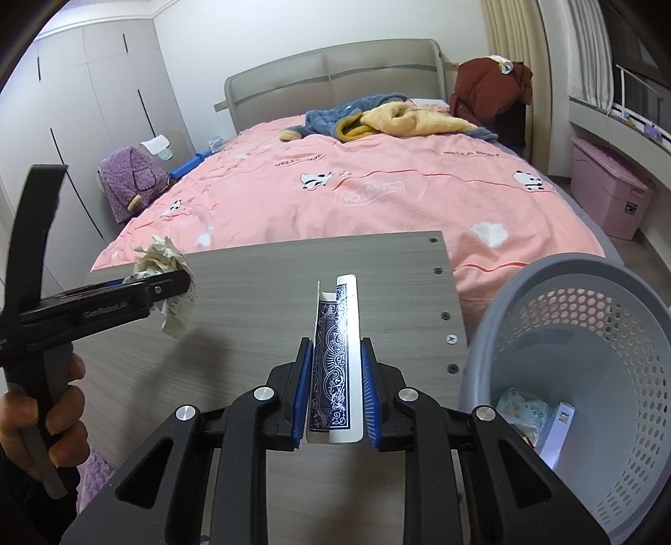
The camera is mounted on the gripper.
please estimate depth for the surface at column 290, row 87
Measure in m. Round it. 1.68
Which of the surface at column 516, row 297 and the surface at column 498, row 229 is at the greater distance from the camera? surface at column 498, row 229
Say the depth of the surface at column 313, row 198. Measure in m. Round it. 0.53
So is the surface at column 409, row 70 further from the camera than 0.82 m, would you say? Yes
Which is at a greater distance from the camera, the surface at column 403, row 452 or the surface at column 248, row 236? surface at column 248, row 236
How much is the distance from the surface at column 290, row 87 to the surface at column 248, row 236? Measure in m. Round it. 1.96
